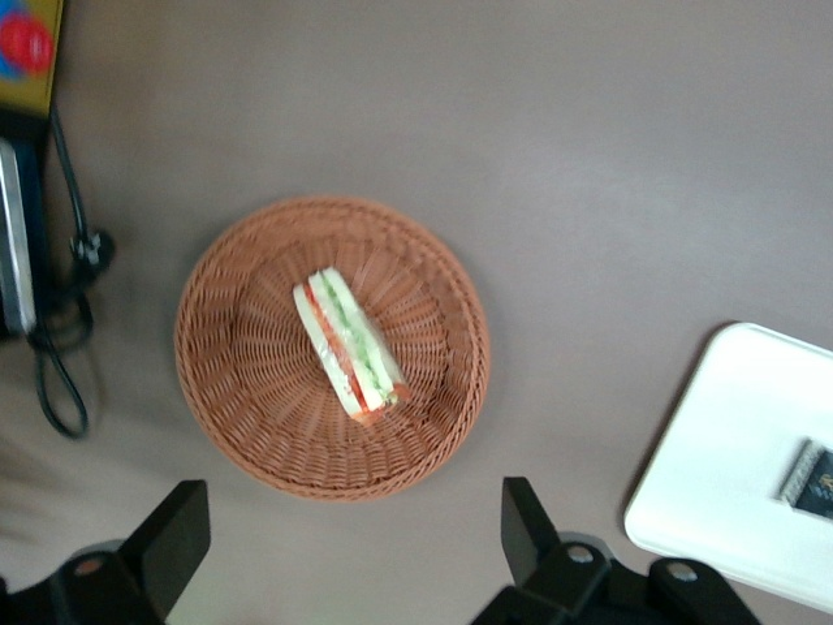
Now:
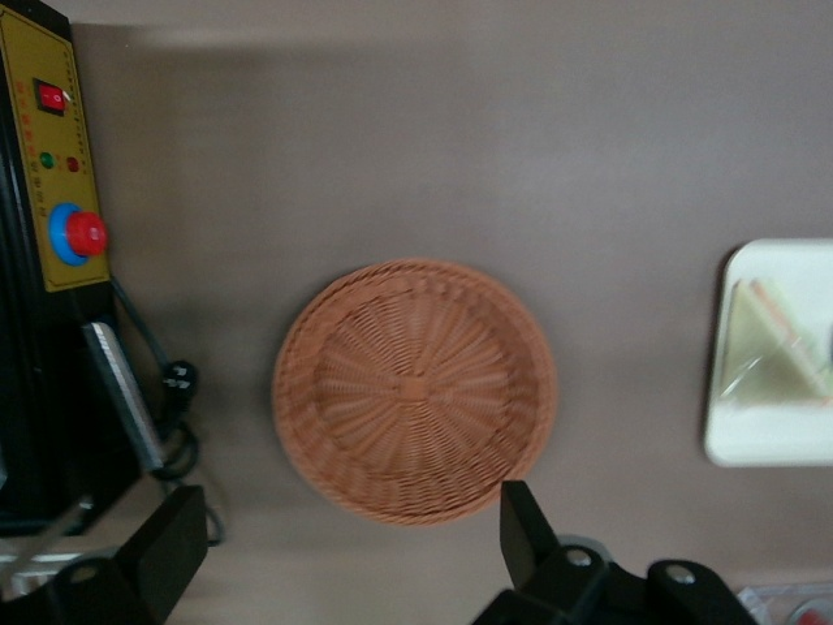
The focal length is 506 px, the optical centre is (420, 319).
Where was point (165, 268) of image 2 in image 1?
[116, 124]
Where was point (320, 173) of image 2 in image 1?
[317, 81]
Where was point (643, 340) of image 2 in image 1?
[598, 385]
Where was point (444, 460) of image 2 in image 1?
[344, 435]
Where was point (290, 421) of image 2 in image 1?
[190, 333]
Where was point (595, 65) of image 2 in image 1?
[651, 71]
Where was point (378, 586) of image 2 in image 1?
[233, 542]
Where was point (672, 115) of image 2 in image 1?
[713, 155]
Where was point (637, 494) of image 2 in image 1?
hidden
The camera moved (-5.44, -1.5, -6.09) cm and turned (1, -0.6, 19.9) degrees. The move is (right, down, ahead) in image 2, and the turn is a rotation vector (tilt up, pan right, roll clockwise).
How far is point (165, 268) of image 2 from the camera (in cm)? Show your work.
Match in image 1: (116, 124)
Lens distortion: small
With the camera's turn undone = (116, 124) rotated by (-1, 0.6, -19.9) degrees = (78, 248)
Shift in x = 78 - 165 = -87 px
Pixels from centre = 78 - 420 = -342 px
Depth = (focal length * move right - pixels from centre * move ahead) / shift = (506 * (-5.44) - (-342) * (-6.09)) / (-87) = (-2752.64 - 2082.78) / (-87) = -4835.42 / (-87) = 55.6 cm
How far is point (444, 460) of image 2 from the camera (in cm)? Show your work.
Match in image 1: (344, 435)
Lens distortion: small
With the camera's turn undone = (344, 435) rotated by (-1, 0.6, -19.9) degrees = (395, 462)
Shift in x = 395 - 444 = -49 px
Pixels from centre = 395 - 420 = -25 px
Depth = (focal length * move right - pixels from centre * move ahead) / shift = (506 * (-5.44) - (-25) * (-6.09)) / (-49) = (-2752.64 - 152.25) / (-49) = -2904.89 / (-49) = 59.3 cm
